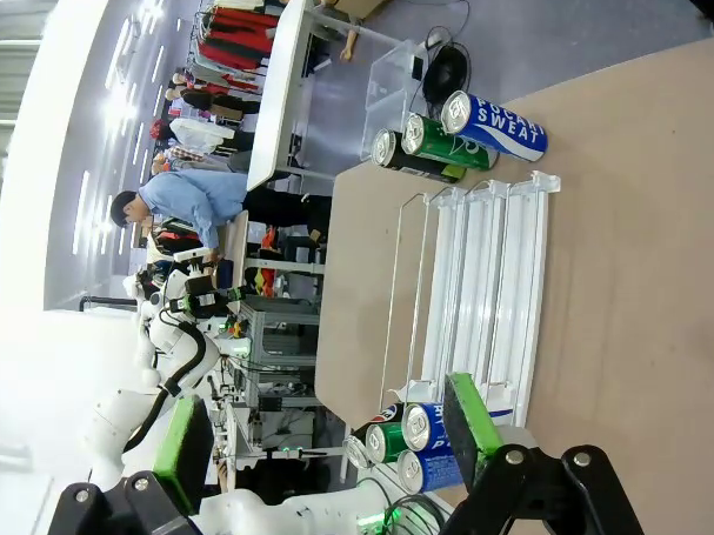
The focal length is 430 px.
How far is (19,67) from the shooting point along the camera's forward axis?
320.8cm

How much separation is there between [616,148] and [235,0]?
445.5 cm

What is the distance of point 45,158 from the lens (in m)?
3.333

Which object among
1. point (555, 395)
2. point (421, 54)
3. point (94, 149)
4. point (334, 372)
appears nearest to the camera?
point (555, 395)

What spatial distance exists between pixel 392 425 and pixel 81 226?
179.43 inches

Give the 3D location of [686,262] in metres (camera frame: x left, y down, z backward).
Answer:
(-0.342, -0.008, -0.353)

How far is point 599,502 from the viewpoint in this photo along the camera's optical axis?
0.081 meters

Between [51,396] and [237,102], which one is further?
[237,102]

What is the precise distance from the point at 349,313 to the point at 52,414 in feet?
12.571

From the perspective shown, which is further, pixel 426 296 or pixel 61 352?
pixel 61 352

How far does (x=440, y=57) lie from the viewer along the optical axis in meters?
2.294

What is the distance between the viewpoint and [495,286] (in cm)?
66.1

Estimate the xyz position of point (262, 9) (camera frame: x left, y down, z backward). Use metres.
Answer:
(0.967, -2.700, -3.859)

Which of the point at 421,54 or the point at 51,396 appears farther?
the point at 51,396

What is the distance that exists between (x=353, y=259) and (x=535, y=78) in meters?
1.280

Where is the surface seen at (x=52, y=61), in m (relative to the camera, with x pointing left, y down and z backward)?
(3.154, -2.181, -3.287)

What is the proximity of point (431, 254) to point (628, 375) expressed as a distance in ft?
1.599

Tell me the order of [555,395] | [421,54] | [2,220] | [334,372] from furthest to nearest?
[2,220]
[421,54]
[334,372]
[555,395]

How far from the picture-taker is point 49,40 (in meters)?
3.253

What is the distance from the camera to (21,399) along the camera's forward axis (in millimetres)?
3145

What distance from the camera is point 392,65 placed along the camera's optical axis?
2.797m

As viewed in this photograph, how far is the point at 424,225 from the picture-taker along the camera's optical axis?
892 mm

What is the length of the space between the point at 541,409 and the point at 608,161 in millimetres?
353
